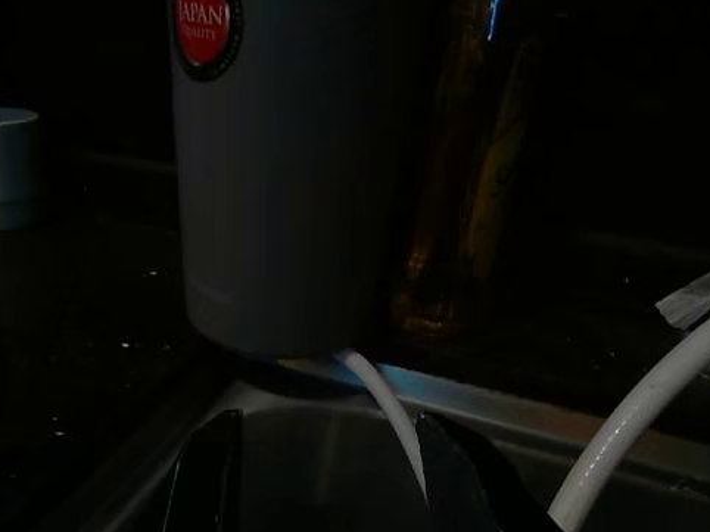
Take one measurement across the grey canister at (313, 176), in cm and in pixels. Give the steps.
Physical span ≈ 11.4 cm
Edge pixels: (177, 176), (398, 176)
Apparent span = 398 - 177 = 221 px
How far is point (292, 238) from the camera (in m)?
0.294
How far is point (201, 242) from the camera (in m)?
0.317
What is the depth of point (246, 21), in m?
0.247
